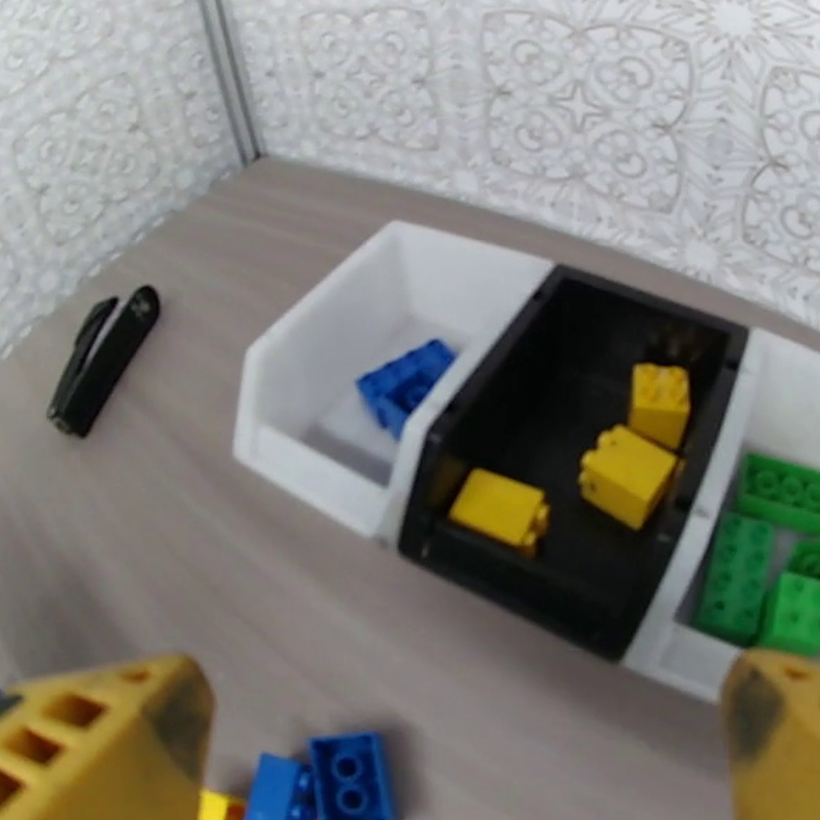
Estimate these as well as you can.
Measured left/right from the fingertips, the green brick at [781, 493] sits 16.7 centimeters right.
Relative to the end effector, the blue brick at [281, 798] falls on the left.
The green brick at [781, 493] lies ahead of the gripper tips, along the gripper axis, by 17.5 centimeters.
On the wrist cam picture, the blue brick at [281, 798] is away from where the fingers aim, vertically, by 15.8 centimeters down.
